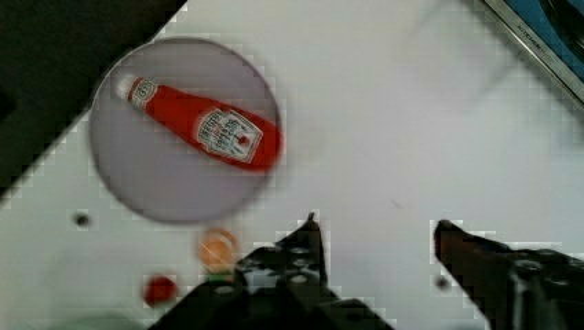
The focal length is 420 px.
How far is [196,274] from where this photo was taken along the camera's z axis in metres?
0.51

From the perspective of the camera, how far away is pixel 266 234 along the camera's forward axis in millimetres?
507

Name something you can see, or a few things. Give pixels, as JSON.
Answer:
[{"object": "oven", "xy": [544, 35]}]

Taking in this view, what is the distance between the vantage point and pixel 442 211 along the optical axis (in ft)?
1.67
